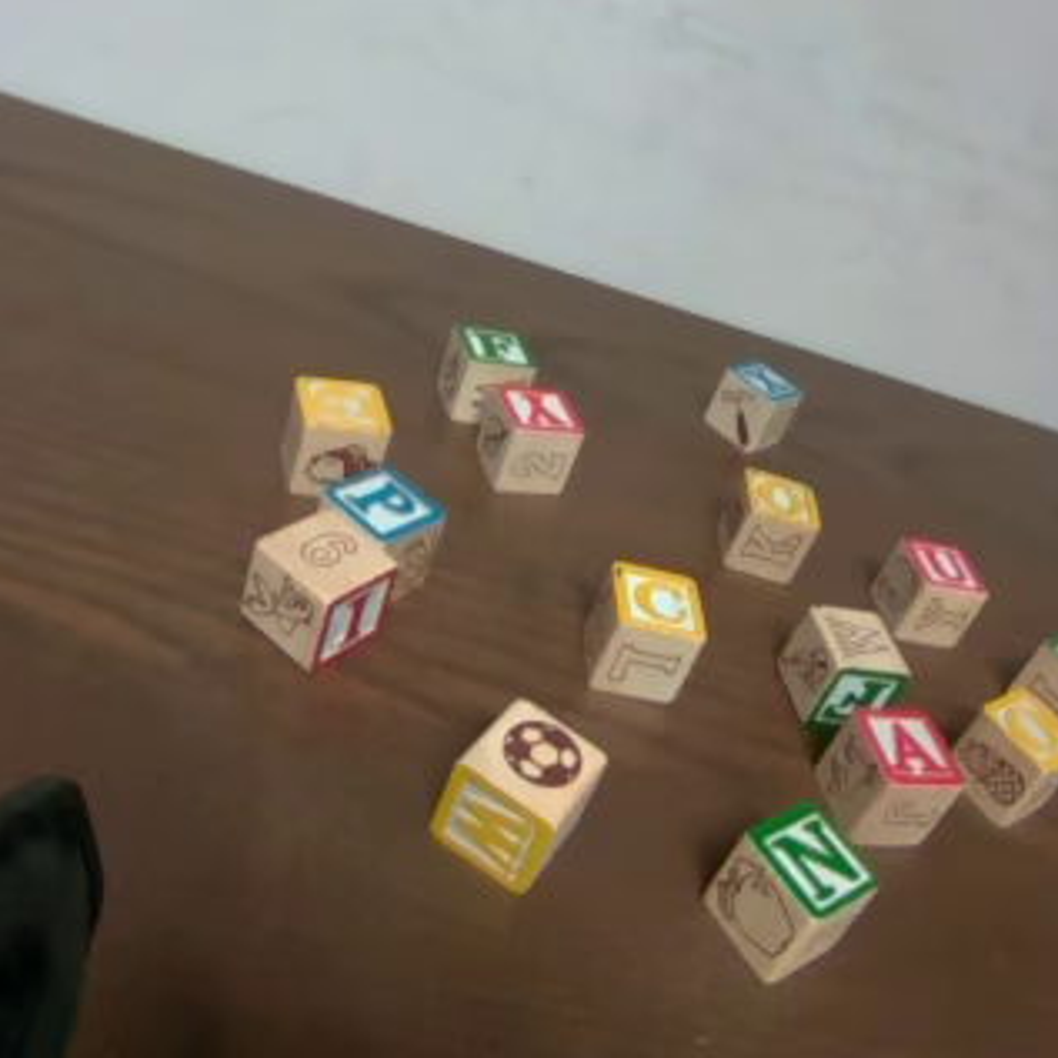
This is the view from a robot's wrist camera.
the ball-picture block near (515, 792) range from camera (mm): 266
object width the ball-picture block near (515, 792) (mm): 32
